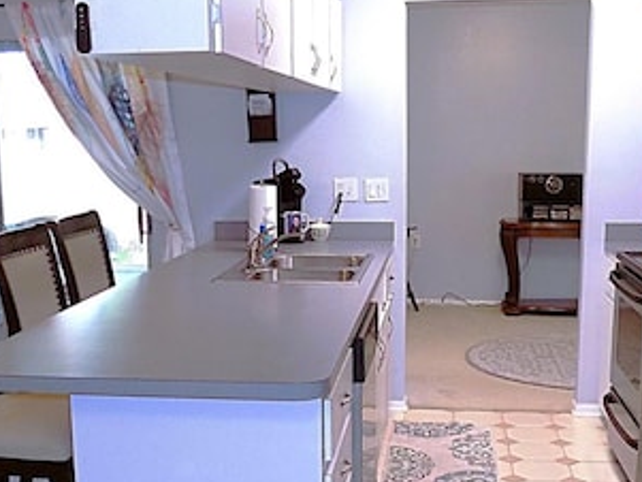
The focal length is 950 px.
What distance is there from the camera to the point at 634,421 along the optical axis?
11.3ft

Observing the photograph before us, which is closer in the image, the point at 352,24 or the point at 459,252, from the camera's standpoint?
the point at 352,24

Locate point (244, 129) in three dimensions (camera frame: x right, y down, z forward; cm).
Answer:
(-36, -52, 447)

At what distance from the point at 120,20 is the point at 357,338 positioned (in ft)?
3.27

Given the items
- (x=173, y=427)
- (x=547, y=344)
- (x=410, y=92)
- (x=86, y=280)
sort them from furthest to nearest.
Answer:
(x=410, y=92) → (x=547, y=344) → (x=86, y=280) → (x=173, y=427)

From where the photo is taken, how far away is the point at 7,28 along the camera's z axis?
15.6ft

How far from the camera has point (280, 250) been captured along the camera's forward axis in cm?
402

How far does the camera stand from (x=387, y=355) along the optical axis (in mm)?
4021

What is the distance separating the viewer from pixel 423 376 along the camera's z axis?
5229 millimetres

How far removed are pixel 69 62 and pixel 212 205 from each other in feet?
3.16

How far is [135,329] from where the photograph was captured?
2414mm

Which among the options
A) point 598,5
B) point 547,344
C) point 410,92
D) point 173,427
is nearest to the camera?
point 173,427

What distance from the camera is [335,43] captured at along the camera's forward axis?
167 inches

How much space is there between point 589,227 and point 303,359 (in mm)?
2670

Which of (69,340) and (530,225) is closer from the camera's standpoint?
(69,340)

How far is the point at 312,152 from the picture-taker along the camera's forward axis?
447 cm

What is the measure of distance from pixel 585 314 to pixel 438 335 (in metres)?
1.80

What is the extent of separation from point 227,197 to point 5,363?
8.32 feet

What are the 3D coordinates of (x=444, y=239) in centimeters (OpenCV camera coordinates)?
(94, 0, 728)

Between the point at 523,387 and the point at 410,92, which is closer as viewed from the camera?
the point at 523,387

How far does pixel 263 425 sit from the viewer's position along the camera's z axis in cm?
200

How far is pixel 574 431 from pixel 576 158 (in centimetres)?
326

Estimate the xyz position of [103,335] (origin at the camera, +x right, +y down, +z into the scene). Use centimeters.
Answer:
(-54, 24, 234)
